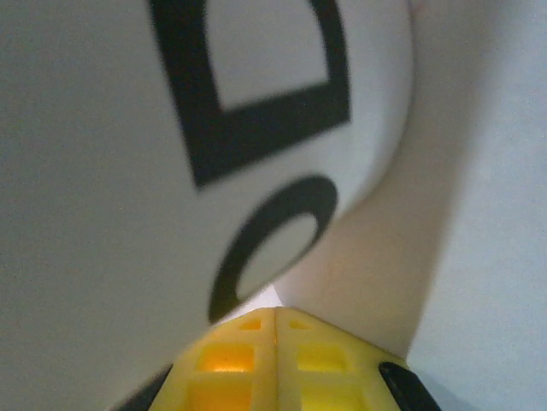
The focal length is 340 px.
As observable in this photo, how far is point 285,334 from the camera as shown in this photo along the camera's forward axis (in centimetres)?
7.5

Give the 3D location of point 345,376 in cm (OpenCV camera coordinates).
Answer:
(1.3, 3.1, 6.0)

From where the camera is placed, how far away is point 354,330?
7.9cm

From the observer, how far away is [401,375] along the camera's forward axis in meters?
0.060

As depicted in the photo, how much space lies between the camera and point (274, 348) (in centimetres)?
7.0

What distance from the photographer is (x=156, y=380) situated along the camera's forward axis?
0.058m

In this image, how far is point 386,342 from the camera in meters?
0.073

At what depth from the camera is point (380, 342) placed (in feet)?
0.243

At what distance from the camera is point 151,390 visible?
0.182 ft

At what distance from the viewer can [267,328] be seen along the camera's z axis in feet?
0.257
